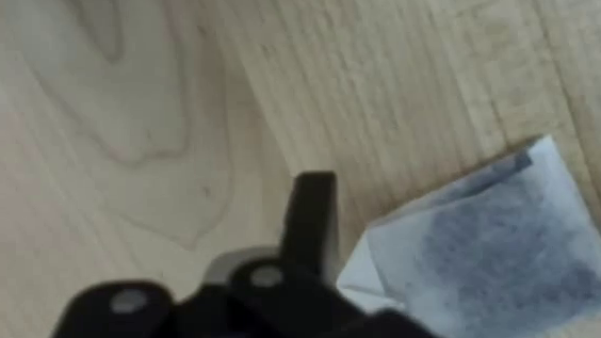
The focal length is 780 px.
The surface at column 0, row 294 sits 199 mm from the camera.
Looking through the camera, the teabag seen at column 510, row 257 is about 168 mm away.
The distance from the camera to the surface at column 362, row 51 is 164 mm.
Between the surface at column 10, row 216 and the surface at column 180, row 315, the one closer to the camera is the surface at column 180, row 315.
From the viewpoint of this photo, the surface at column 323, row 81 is 168 mm away.
